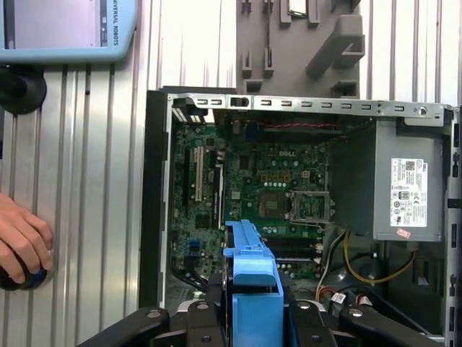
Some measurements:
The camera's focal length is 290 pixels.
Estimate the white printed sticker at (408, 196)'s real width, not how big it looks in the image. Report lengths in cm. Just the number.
4.1
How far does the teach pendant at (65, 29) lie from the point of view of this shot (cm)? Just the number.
45.4
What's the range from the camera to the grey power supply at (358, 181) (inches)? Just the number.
14.4
